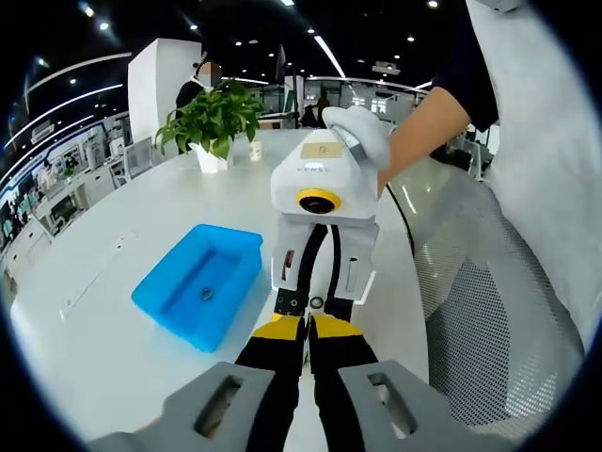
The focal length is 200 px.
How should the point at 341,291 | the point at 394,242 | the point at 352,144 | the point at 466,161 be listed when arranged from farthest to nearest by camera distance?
1. the point at 466,161
2. the point at 394,242
3. the point at 341,291
4. the point at 352,144

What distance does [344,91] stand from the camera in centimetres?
475.5

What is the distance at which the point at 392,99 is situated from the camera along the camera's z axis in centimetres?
455.0

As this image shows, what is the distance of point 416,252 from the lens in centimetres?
31.8

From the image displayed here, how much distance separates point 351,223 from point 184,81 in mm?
3686

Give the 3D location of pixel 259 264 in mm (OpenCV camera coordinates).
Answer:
(-65, 51, 272)

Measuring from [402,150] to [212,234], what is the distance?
0.949 ft

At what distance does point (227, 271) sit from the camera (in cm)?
27.6

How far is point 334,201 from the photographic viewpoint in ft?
0.387

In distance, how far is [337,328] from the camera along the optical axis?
0.299 feet

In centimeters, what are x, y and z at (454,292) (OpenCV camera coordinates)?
(20.6, 8.9, 20.6)

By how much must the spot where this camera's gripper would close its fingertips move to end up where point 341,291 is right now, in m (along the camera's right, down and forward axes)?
(0.025, -0.009, 0.030)

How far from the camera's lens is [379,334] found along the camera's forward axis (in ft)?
0.636

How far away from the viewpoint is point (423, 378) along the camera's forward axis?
13.8 cm

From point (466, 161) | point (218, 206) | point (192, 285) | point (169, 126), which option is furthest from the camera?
point (466, 161)

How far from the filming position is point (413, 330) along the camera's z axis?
0.191 m

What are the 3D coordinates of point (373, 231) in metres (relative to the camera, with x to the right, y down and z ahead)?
(0.055, 0.003, 0.153)

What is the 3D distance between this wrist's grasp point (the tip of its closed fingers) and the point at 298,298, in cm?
3.9

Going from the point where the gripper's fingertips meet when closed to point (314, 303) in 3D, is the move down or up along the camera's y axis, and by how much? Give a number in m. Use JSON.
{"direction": "down", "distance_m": 0.036}

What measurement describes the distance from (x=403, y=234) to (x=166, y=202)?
24.09 inches

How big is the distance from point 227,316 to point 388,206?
0.406 metres

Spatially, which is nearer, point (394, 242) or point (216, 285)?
point (216, 285)

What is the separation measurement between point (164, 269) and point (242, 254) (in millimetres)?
122

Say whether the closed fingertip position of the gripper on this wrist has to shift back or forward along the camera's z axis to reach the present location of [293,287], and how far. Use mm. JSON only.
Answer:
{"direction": "forward", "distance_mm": 42}

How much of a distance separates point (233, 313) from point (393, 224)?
33.3cm

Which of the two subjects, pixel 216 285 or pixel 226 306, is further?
pixel 216 285

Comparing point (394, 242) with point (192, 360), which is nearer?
point (192, 360)
